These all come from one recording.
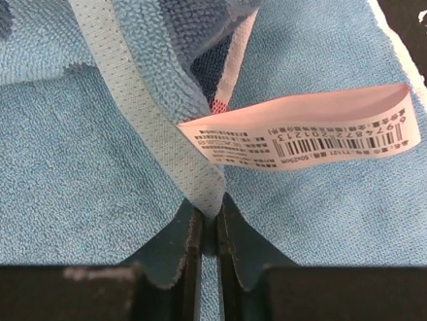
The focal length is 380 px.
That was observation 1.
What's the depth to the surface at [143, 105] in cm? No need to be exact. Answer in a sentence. Measured from the camera, the surface at [143, 105] is 11 cm away.
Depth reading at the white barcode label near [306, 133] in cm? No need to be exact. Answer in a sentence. Relative to the camera, the white barcode label near [306, 133] sits at a depth of 9 cm.
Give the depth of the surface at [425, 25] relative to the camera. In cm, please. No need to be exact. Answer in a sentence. The range from the camera to the surface at [425, 25] is 16 cm.
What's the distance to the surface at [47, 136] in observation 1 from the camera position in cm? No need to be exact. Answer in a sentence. The distance between the lens and the surface at [47, 136] in observation 1 is 16 cm.
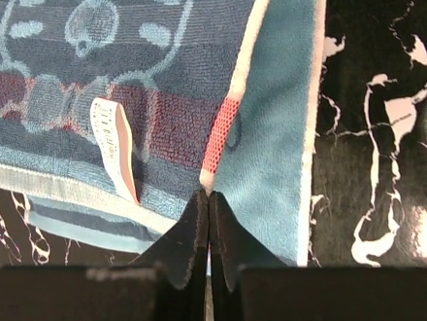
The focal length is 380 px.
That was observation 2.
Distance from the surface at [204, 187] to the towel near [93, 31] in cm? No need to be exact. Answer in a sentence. A string stretched from the towel near [93, 31] to the surface at [204, 187] would measure 12 cm.
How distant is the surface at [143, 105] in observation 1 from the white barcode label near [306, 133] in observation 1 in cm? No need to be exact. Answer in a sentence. The distance of the white barcode label near [306, 133] in observation 1 from the surface at [143, 105] in observation 1 is about 5 cm.
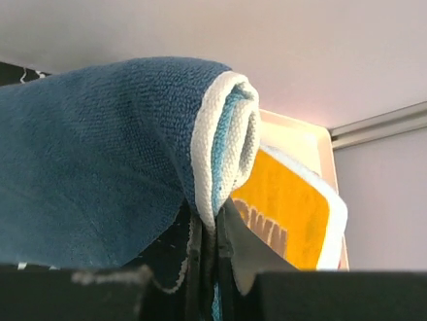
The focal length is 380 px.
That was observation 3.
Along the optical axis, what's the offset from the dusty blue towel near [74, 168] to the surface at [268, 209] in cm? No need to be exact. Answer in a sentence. The depth gap between the dusty blue towel near [74, 168] and the farther surface at [268, 209] is 21 cm.
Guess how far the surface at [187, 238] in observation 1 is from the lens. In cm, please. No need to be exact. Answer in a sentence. The camera's distance to the surface at [187, 238] in observation 1 comes out to 10 cm.
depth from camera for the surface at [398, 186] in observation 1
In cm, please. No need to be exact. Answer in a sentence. The depth at the surface at [398, 186] in observation 1 is 16 cm.
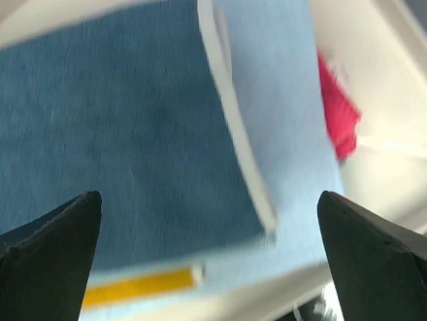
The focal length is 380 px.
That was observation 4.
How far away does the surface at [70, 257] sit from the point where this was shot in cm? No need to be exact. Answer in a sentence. The z-distance from the camera to the surface at [70, 257] is 12 cm.
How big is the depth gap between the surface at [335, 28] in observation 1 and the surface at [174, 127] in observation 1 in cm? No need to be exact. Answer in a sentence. How much farther the surface at [335, 28] in observation 1 is than the surface at [174, 127] in observation 1 from the camera: 4 cm.
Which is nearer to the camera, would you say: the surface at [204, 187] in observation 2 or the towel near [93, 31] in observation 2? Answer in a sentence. Between the towel near [93, 31] in observation 2 and the surface at [204, 187] in observation 2, the nearer to the camera turns out to be the surface at [204, 187] in observation 2.
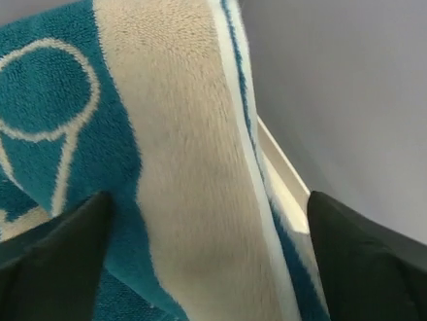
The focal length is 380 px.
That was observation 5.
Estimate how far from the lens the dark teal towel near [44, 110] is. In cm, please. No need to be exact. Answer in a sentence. From where the picture was taken, the dark teal towel near [44, 110] is about 15 cm away.
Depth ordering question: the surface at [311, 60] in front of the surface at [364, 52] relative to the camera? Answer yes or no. No.
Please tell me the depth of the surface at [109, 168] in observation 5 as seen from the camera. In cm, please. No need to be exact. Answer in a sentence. From where the picture was taken, the surface at [109, 168] in observation 5 is about 14 cm away.
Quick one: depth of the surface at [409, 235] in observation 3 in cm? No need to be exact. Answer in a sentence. The distance from the camera to the surface at [409, 235] in observation 3 is 52 cm.
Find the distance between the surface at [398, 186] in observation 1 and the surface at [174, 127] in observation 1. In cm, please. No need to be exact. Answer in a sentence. The estimated distance from the surface at [174, 127] in observation 1 to the surface at [398, 186] in observation 1 is 10 cm.
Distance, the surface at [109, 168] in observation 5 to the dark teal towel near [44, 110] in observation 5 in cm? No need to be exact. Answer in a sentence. The surface at [109, 168] in observation 5 and the dark teal towel near [44, 110] in observation 5 sit about 4 cm from each other.
